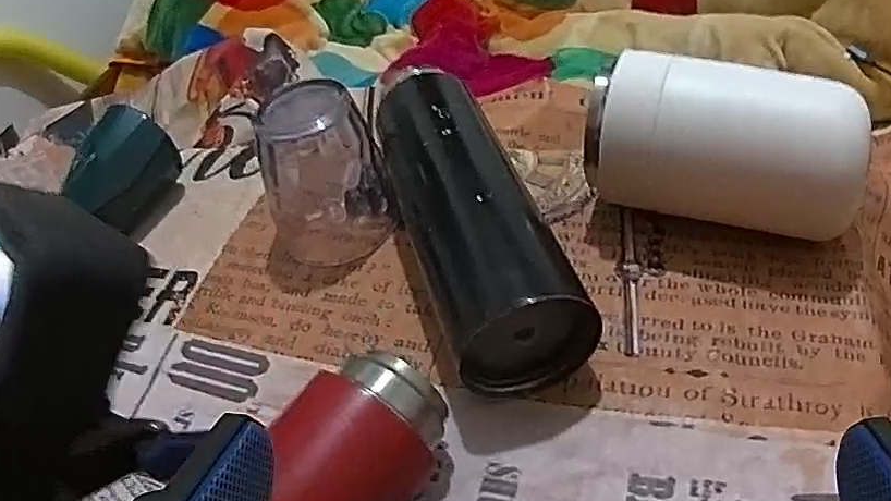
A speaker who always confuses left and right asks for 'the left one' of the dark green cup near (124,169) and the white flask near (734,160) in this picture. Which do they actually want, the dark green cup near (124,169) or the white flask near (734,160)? the white flask
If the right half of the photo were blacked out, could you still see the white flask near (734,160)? no
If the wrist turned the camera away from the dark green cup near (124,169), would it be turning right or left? right
